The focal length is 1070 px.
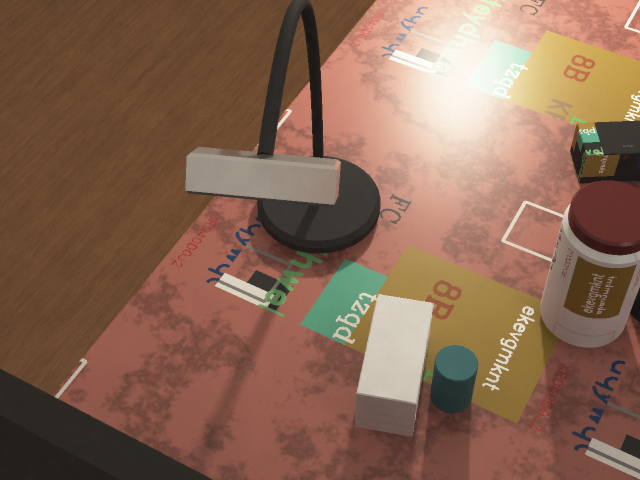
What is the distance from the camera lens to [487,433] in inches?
34.98

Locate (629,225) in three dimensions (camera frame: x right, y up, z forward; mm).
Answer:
(243, 11, 843)

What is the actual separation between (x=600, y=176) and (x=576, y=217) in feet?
0.745

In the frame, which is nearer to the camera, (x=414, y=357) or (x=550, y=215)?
(x=414, y=357)

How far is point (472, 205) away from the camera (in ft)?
3.438

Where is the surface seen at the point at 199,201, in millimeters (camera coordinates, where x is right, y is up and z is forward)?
(-255, 82, 2278)

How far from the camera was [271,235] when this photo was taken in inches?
39.98

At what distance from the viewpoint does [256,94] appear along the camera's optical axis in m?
2.487

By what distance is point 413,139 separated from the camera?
1.106 meters

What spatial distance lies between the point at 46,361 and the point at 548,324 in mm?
1304

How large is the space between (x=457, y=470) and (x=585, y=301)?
17.4cm

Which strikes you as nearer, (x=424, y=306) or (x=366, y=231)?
(x=424, y=306)

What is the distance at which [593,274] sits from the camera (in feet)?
2.821

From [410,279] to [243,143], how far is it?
4.727 ft

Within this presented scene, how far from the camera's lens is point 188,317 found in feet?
3.164

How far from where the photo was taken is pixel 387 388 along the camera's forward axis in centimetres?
85.4

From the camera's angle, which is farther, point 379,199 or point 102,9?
point 102,9
